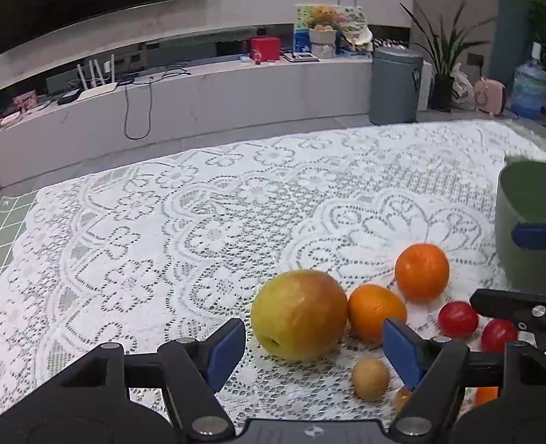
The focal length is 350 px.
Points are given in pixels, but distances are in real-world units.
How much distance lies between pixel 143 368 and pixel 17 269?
0.359m

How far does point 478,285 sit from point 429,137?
347mm

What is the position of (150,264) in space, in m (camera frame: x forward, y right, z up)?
(0.324, -0.121, -0.040)

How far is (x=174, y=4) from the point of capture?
4.819 ft

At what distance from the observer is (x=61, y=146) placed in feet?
4.844

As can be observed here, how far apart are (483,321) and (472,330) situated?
29mm

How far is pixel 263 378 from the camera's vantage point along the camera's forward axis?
222mm

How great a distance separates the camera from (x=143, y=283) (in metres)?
0.304

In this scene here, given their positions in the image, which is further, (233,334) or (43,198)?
(43,198)

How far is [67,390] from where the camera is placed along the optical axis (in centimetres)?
6.6

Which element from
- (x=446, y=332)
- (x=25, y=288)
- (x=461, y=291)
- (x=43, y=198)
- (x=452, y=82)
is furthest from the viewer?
(x=452, y=82)

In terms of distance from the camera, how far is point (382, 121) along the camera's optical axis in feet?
5.429

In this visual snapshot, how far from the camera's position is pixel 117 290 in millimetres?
298

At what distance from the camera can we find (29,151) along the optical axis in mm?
1431

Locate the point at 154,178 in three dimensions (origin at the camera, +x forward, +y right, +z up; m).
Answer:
(0.465, -0.166, 0.062)

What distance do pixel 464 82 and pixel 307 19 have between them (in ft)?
3.538

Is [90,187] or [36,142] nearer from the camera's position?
[90,187]

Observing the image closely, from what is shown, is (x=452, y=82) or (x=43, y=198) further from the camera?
(x=452, y=82)

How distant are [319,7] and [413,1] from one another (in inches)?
25.04

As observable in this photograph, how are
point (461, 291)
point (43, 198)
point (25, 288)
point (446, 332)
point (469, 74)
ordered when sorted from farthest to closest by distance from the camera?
point (469, 74) > point (43, 198) > point (25, 288) > point (461, 291) > point (446, 332)

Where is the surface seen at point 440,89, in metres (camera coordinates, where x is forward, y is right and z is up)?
(1.833, 0.994, 0.828)

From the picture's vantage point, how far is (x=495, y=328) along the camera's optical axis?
0.678ft

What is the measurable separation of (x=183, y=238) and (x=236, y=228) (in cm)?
5.7
